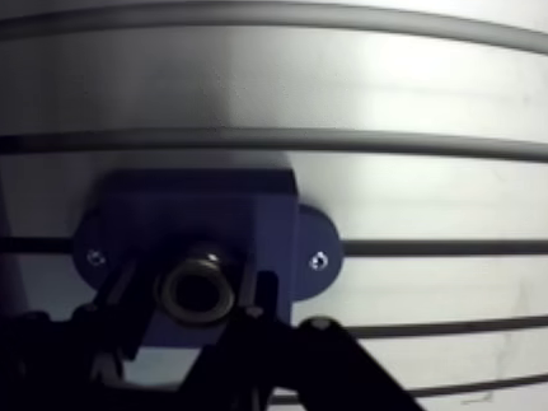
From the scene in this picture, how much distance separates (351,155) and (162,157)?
0.077m

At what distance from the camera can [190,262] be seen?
0.566 ft

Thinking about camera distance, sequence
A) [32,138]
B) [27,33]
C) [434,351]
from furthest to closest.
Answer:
1. [434,351]
2. [32,138]
3. [27,33]

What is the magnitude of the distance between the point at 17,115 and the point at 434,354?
0.239 meters

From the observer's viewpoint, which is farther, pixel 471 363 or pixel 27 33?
pixel 471 363

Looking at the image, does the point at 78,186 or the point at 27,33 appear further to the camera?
the point at 78,186

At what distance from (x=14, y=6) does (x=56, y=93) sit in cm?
4.1

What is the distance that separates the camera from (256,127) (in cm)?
19.4

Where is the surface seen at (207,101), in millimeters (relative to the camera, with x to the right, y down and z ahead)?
(-25, -40, 184)

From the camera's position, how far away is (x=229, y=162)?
0.641 feet

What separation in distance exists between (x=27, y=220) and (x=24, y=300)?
0.048m

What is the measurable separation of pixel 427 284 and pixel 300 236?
73 millimetres

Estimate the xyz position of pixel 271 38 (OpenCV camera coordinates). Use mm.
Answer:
(-1, -62, 175)

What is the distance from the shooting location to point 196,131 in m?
0.193

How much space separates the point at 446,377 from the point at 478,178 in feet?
0.407

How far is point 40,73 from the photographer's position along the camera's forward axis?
0.175 meters

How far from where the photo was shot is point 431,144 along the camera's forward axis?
0.200m

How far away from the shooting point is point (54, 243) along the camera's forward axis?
0.213m

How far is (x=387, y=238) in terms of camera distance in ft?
0.703

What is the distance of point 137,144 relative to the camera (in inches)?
7.66

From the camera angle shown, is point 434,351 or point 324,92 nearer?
point 324,92

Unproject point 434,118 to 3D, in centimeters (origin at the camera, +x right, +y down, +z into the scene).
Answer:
(6.5, -3.6, 19.0)

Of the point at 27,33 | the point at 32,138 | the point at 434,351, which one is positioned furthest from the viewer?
the point at 434,351
